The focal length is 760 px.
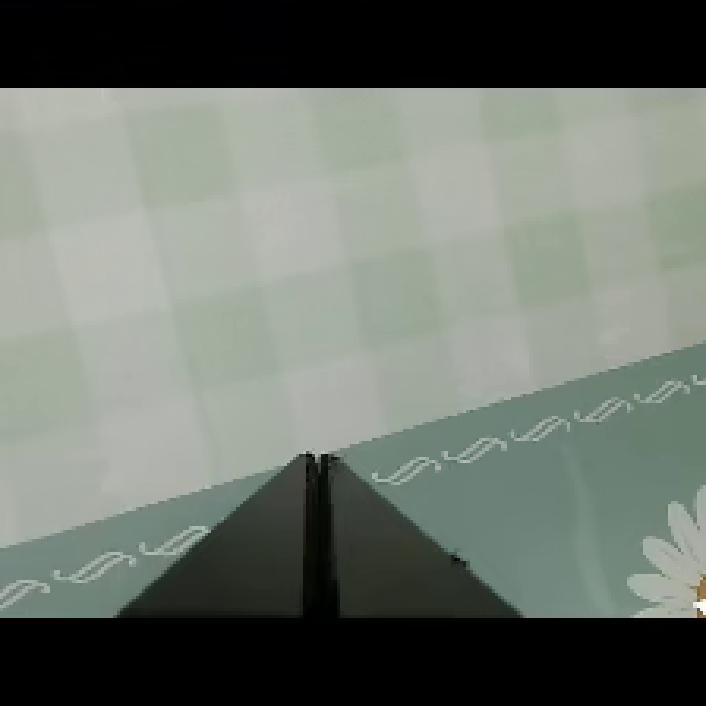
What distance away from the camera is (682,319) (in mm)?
376

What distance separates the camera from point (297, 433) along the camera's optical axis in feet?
1.077

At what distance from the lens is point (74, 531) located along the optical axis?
307mm

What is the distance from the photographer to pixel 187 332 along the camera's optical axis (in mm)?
313

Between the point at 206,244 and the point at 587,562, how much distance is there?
0.775 ft

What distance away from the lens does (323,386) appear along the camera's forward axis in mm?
330

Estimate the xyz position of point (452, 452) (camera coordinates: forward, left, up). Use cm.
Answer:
(34.8, -5.6, -4.0)

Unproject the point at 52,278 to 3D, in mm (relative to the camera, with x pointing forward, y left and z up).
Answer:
(298, 109, 34)

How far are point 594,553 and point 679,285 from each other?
0.455 ft

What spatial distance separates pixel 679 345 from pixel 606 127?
11.3 cm

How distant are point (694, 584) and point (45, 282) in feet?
1.122

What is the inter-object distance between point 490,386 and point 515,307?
0.039 metres

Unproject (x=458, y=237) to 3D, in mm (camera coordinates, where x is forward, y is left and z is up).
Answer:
(341, -58, 57)

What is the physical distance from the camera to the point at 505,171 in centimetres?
34.4

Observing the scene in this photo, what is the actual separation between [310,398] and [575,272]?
0.462 ft

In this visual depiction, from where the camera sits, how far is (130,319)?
307 mm

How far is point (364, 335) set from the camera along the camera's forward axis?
0.333 m

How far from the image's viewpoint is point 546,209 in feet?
1.155
